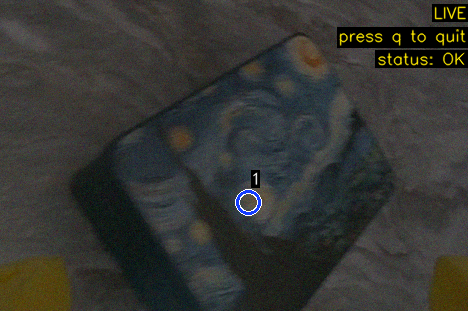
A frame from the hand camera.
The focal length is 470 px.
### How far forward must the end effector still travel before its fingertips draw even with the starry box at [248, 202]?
I'd say 0.134 metres.

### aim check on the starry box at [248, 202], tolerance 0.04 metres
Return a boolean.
false

